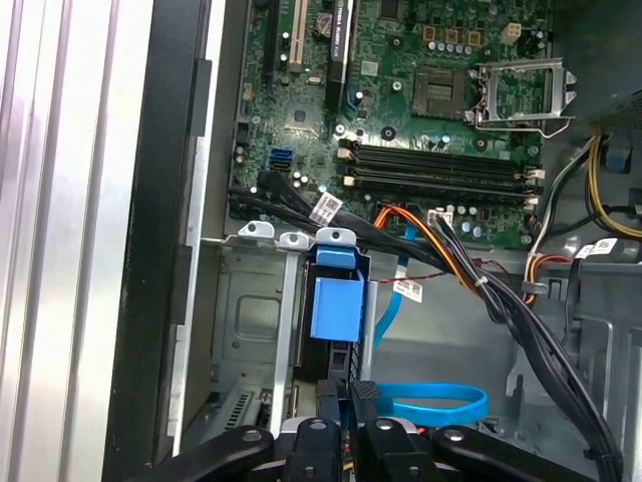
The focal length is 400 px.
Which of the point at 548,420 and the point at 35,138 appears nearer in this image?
the point at 548,420

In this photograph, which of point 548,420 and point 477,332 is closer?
point 548,420

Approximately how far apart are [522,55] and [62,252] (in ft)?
1.342

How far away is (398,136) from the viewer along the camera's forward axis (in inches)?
12.48

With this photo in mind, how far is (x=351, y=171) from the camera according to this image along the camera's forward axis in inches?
11.85

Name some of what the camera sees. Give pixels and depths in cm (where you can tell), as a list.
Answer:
- nearby blue data cable (441,403)
- drive cage (252,321): 32.3 cm

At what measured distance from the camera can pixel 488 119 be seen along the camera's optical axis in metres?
0.312

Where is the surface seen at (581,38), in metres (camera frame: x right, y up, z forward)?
(0.196, 0.154, 0.293)

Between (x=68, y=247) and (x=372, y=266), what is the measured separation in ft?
0.818

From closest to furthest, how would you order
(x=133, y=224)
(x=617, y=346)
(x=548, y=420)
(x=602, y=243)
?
1. (x=133, y=224)
2. (x=617, y=346)
3. (x=602, y=243)
4. (x=548, y=420)

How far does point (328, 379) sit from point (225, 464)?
82 millimetres

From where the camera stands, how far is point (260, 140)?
0.312m

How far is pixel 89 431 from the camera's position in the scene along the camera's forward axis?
32.3cm

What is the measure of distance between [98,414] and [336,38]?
33.8 cm

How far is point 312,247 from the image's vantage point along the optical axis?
173 millimetres

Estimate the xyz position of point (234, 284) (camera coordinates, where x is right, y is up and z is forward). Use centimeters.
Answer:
(-6.8, -3.2, 32.3)

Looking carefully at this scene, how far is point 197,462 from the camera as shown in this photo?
0.313 ft

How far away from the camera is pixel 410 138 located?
12.49 inches
